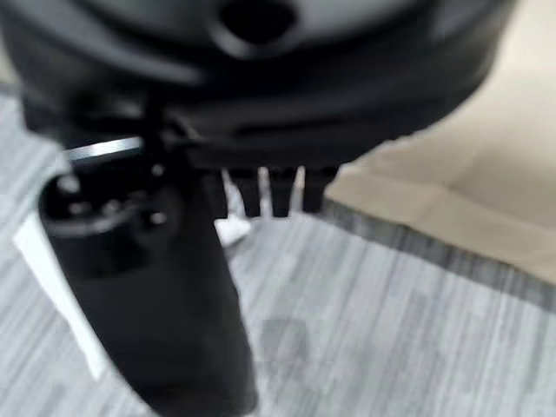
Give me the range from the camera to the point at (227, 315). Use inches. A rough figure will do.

Maybe 3 in.

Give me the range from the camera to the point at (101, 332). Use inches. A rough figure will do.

Maybe 3 in.

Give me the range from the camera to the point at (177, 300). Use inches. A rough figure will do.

Maybe 3 in.

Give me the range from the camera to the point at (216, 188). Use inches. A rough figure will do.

Maybe 4 in.

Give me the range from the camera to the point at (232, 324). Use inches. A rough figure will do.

Maybe 3 in.

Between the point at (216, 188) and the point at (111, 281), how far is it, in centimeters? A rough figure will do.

About 6 cm apart.

